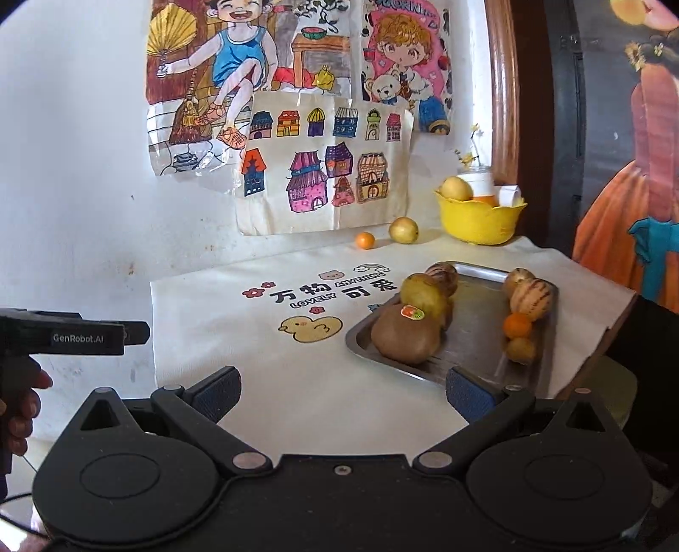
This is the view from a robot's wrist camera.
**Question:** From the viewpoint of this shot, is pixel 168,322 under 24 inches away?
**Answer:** Yes

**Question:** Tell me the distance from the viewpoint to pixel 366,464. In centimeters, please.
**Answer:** 5.5 centimeters or so.

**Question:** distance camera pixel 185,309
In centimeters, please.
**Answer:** Its depth is about 39.1 centimeters.

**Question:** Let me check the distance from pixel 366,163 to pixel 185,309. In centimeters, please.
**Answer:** Looks like 42.8 centimeters.

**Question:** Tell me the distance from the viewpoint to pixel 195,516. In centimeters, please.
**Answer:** 3.8 centimeters from the camera.

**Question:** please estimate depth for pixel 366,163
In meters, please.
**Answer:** Close to 0.590 meters.

